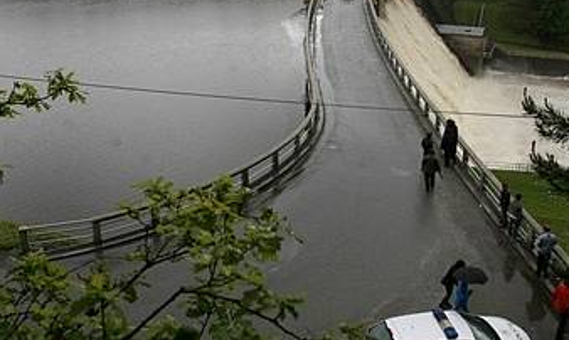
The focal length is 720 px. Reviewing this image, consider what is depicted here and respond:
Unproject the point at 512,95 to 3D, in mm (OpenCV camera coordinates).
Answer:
(16715, -5577, 54563)

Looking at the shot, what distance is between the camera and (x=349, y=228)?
58.3 feet

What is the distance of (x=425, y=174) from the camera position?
19823mm

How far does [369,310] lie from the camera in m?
14.5

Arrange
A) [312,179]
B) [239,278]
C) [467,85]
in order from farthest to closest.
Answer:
[467,85] > [312,179] > [239,278]

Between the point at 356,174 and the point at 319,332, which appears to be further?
the point at 356,174

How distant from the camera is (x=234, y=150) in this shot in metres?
31.2

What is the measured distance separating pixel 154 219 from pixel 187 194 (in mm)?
356

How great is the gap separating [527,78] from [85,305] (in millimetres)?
61368

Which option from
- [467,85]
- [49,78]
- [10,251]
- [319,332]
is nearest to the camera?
[49,78]

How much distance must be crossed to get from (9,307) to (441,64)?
5062 centimetres

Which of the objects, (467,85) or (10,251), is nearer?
(10,251)

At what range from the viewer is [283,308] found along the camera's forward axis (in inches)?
160

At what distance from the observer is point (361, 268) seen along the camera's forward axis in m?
15.9

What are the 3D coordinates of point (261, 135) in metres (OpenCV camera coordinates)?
(-1.04, -1.57, 32.72)

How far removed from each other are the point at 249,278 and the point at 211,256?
9.6 inches

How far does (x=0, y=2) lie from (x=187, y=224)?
207ft

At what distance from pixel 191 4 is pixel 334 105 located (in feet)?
118

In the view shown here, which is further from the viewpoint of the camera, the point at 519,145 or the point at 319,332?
the point at 519,145

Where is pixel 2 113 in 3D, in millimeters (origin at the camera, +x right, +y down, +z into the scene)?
(-2314, -458, 5778)

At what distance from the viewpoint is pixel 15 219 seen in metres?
24.8

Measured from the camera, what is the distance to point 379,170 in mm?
21277

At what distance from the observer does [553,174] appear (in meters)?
8.89
